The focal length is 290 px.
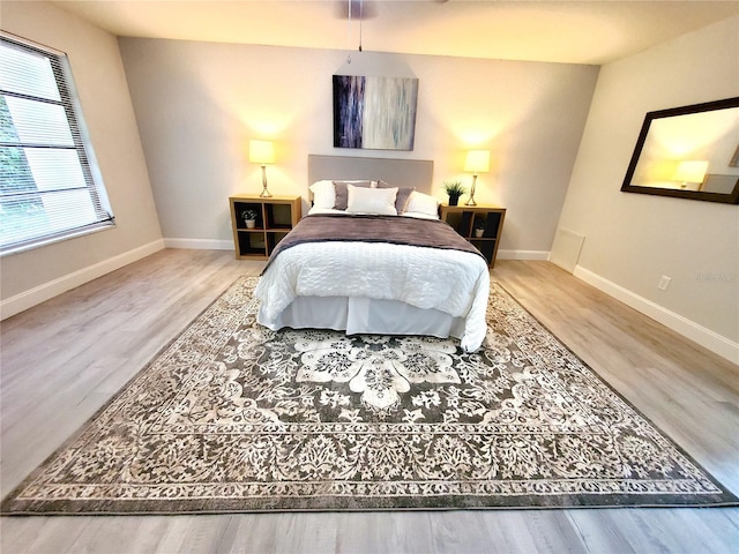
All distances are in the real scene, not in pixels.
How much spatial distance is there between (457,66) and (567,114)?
147 centimetres

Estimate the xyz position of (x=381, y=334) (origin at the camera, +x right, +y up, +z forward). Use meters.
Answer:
(0.09, -0.43, 2.16)

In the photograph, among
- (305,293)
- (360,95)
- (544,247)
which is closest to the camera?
(305,293)

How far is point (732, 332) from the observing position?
6.79 feet

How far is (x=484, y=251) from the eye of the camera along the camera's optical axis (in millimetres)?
3754

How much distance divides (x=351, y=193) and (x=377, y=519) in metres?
2.68

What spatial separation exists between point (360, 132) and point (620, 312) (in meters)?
3.31

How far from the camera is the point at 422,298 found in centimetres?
195

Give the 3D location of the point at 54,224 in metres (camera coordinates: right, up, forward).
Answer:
(-2.81, 0.47, 2.57)

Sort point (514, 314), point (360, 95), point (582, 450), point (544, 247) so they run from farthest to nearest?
point (544, 247) > point (360, 95) > point (514, 314) > point (582, 450)

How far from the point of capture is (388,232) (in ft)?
7.43

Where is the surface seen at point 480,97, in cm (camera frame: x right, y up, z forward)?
(132, 212, 340)

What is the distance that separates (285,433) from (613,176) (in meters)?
3.94

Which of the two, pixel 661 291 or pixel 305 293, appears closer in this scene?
pixel 305 293

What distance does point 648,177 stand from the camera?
2736mm

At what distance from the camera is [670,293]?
2496 mm

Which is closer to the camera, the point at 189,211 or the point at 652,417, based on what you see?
the point at 652,417

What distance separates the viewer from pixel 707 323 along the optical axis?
7.29ft

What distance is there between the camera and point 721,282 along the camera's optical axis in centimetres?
217

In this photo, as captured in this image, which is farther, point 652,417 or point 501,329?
point 501,329

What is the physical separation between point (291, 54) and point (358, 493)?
13.1ft

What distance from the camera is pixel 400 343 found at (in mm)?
2080

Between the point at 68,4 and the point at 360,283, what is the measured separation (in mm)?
3417
